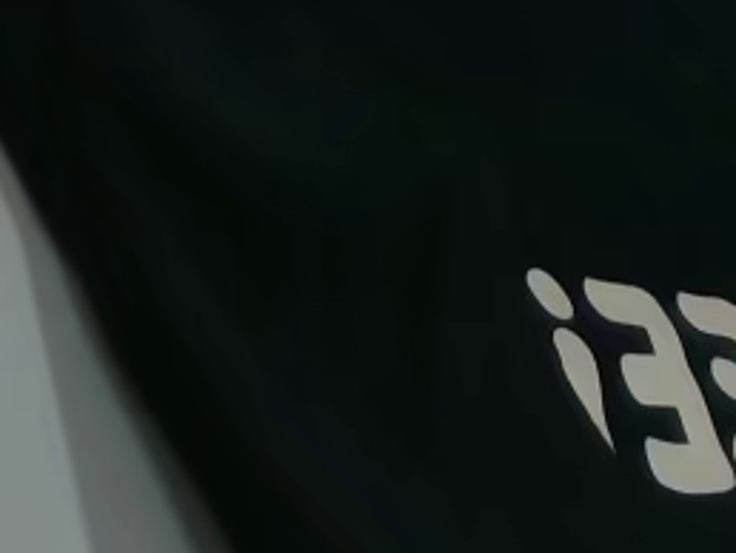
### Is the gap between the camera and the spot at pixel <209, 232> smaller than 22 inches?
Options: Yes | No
Yes

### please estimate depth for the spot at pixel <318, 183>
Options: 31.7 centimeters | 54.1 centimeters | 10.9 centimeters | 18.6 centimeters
31.7 centimeters

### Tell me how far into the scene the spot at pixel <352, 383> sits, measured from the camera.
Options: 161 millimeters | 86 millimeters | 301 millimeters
301 millimeters

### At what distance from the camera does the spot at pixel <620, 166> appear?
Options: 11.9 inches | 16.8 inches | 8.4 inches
16.8 inches

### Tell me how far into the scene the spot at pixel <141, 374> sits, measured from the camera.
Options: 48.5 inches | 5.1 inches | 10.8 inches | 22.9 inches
10.8 inches

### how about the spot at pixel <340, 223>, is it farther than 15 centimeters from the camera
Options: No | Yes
Yes

